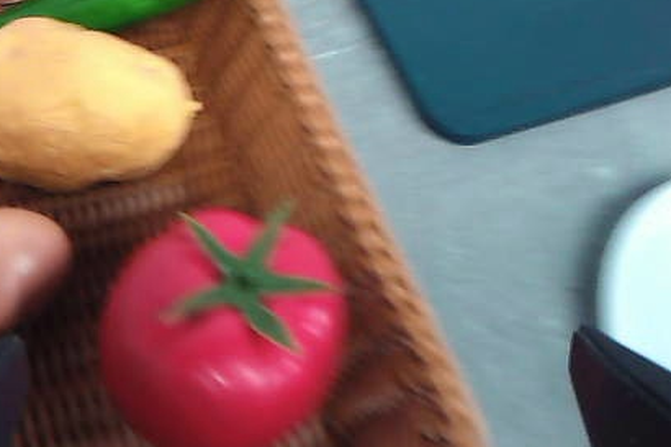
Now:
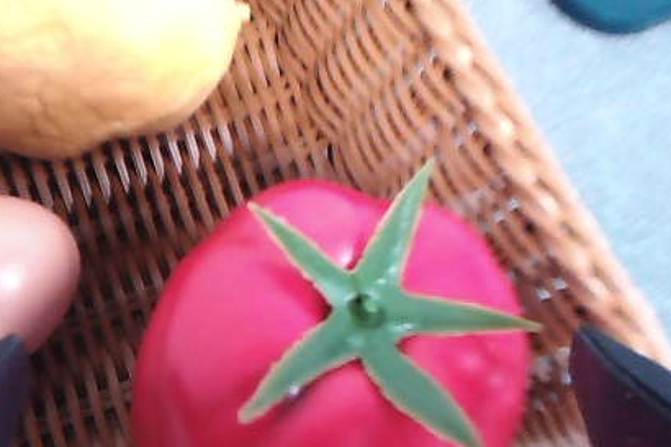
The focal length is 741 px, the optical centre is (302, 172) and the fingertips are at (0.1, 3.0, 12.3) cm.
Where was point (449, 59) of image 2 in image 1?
[323, 144]
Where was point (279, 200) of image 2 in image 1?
[202, 217]
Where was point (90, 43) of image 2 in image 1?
[94, 116]
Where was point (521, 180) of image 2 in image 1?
[360, 223]
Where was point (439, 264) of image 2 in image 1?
[293, 259]
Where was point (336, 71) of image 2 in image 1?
[258, 150]
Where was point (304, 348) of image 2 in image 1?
[206, 294]
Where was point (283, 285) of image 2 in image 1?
[198, 263]
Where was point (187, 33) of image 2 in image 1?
[155, 116]
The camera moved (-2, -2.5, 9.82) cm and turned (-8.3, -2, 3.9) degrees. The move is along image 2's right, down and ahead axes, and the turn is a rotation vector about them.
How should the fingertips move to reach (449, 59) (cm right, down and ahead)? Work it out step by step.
Match in image 1: (323, 144)
Lens distortion: small
With the camera's turn undone = (323, 144) rotated by (8.3, 2, -3.9) degrees = (344, 33)
Parallax in x = 344 − 449 = -105 px
Pixels from centre = 344 − 302 = 42 px
Depth = (focal length × move right − pixels from centre × move ahead) ÷ parallax = (741 × (-2) − 42 × 9.82) ÷ (-105) = (-1482 − 412.44) ÷ (-105) = -1894.44 ÷ (-105) = 18.0 cm
Right of the camera = (x − centre x) × depth ÷ focal length = (449 − 302) × 18.0 ÷ 741 = 3.6 cm
Down from the camera = (y − centre y) × depth ÷ focal length = (59 − 172) × 18.0 ÷ 741 = -2.7 cm
From the fingertips = (right, down, depth) − fingertips = (3.6, -2.7, 18.0) − (0.1, 3.0, 12.3) = (3.5, -5.7, 5.7) cm
Would closing now pinch that exact spot? no
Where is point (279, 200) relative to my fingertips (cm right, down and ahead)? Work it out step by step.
Match in image 1: (202, 217)
Lens distortion: small
With the camera's turn undone = (202, 217) rotated by (8.3, 2, -3.9) degrees = (228, 115)
Parallax in y = 115 − 200 = -85 px
Pixels from centre = 115 − 172 = -57 px
Depth = (focal length × move down − pixels from centre × move ahead) ÷ parallax = (741 × (-2.5) − (-57) × 9.82) ÷ (-85) = (-1852.5 − (-559.74)) ÷ (-85) = -1292.76 ÷ (-85) = 15.2 cm
Right of the camera = (x − centre x) × depth ÷ focal length = (279 − 302) × 15.2 ÷ 741 = -0.5 cm
Down from the camera = (y − centre y) × depth ÷ focal length = (200 − 172) × 15.2 ÷ 741 = 0.6 cm
From the fingertips = (right, down, depth) − fingertips = (-0.5, 0.6, 15.2) − (0.1, 3.0, 12.3) = (-0.6, -2.4, 2.9) cm
Would closing now pinch that exact spot? no
